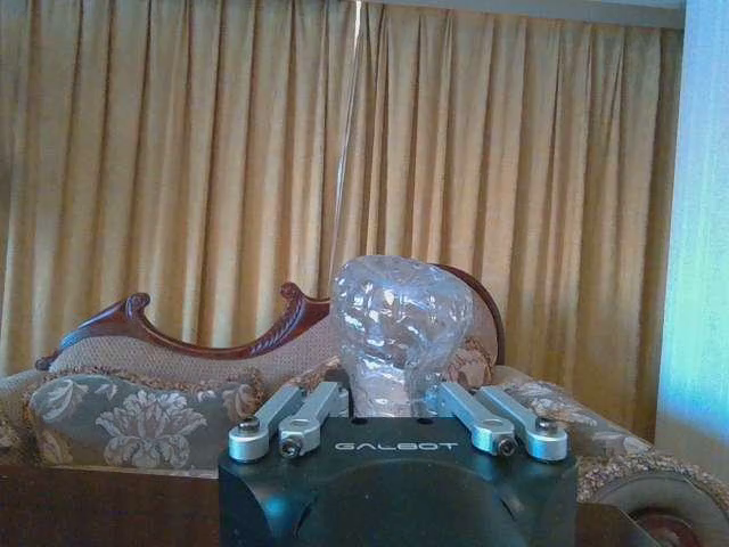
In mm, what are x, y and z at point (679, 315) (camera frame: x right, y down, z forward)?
(1251, 150, 1731)

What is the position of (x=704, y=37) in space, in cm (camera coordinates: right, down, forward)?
(133.0, -92.6, 171.3)

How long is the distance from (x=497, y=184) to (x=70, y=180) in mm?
2084

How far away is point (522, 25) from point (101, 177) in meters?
2.20

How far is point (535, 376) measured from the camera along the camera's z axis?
2.21m

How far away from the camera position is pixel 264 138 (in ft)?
7.07

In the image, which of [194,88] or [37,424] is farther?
[194,88]

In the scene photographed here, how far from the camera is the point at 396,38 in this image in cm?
219.2

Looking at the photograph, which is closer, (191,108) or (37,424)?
(37,424)

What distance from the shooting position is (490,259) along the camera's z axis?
2.21 meters

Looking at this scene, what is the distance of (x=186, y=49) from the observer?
2.14 m

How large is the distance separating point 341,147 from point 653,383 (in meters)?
1.91

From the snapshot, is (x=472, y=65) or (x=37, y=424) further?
(x=472, y=65)

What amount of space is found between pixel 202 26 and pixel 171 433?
1.88m

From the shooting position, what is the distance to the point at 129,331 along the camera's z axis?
5.300ft

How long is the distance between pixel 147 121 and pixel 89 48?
0.44 m

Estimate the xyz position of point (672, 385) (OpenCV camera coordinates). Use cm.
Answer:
(122.8, 42.8, 173.6)

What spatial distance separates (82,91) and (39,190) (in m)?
0.52

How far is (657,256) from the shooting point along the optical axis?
2.17 meters

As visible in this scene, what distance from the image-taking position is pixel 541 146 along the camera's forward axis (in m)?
2.22

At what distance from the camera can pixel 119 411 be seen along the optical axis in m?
1.34
